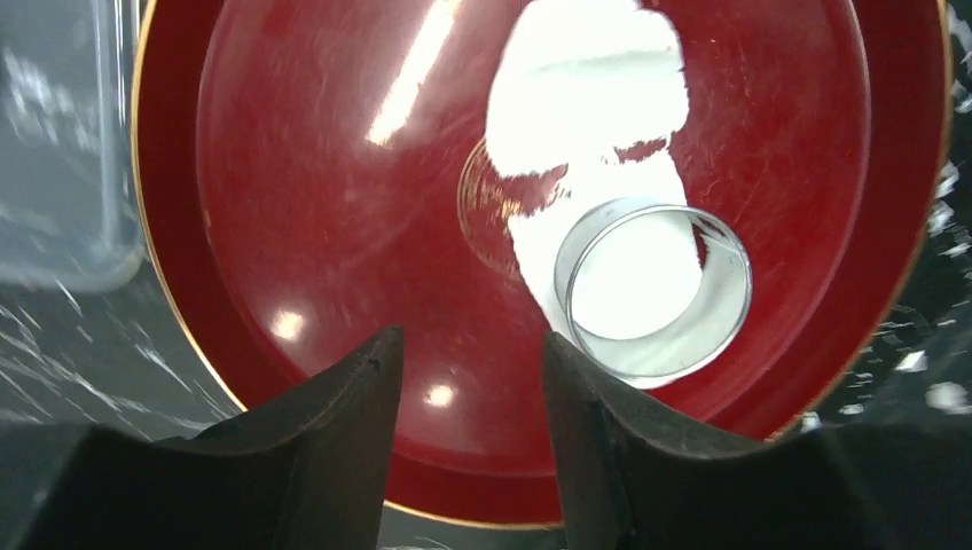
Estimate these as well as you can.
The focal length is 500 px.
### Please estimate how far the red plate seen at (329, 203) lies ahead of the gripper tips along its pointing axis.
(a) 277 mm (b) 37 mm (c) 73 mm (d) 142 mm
c

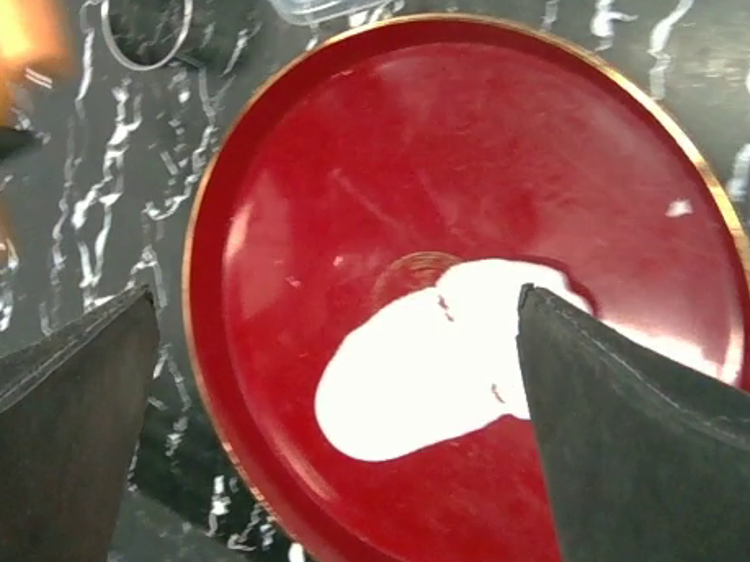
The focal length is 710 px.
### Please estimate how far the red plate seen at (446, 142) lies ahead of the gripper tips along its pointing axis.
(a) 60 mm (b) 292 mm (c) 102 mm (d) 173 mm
d

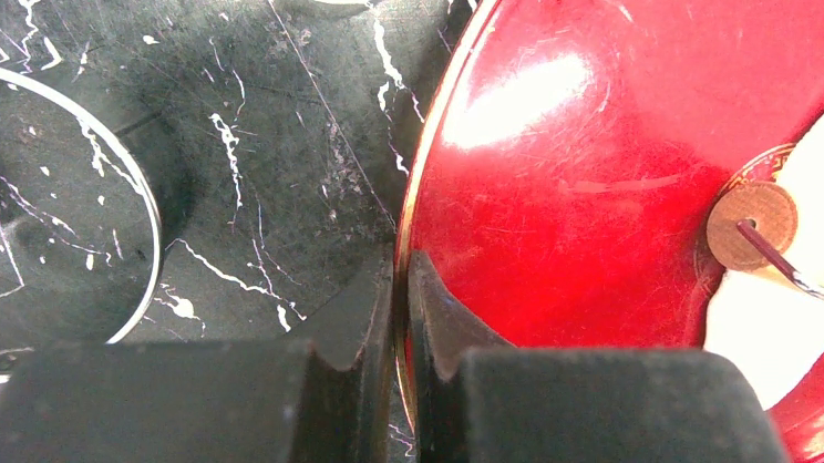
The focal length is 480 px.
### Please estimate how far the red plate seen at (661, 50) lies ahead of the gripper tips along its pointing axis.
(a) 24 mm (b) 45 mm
b

